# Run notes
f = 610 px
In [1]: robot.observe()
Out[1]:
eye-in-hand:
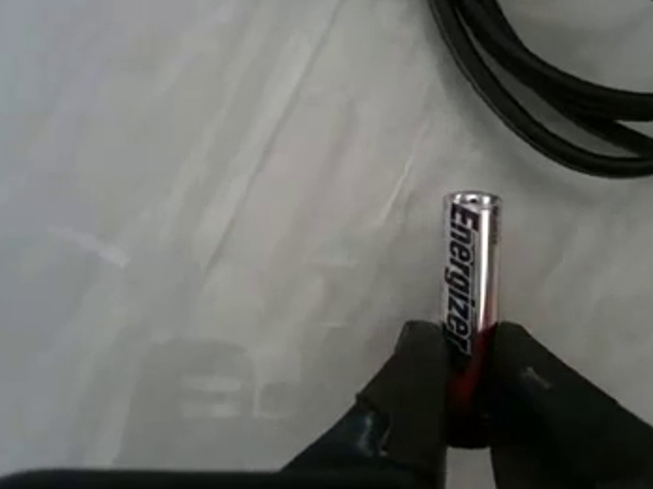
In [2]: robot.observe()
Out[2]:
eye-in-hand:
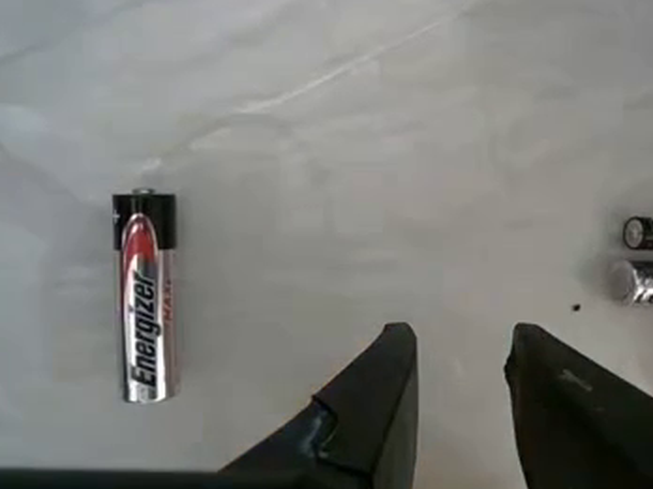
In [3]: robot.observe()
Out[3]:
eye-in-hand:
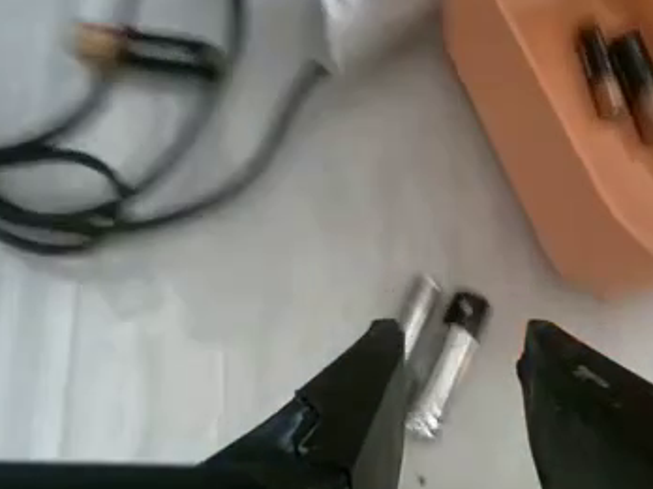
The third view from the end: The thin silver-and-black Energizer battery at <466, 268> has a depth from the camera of 3.6 in.
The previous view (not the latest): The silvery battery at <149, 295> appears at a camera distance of 6.0 in.
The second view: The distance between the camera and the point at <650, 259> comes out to 7.2 in.
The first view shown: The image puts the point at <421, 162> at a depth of 4.2 in.
